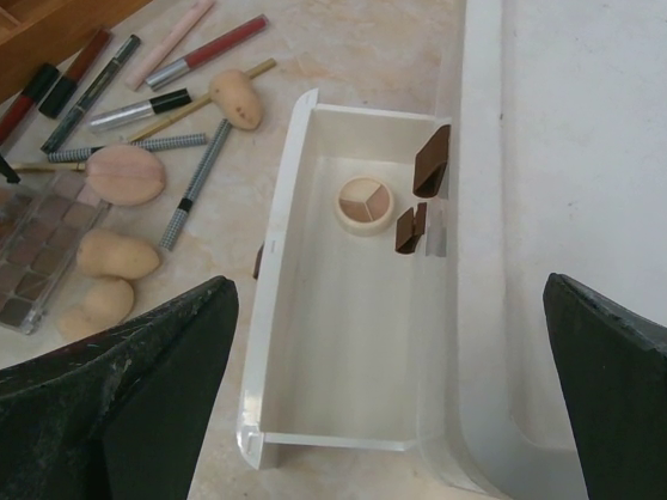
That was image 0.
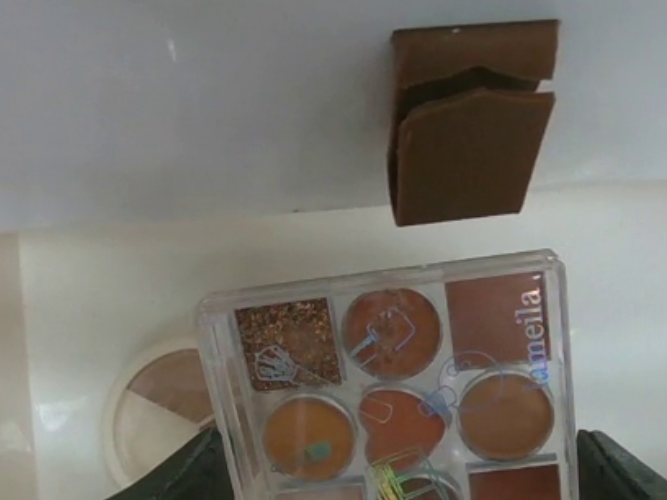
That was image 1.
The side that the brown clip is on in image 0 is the right.
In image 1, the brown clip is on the right.
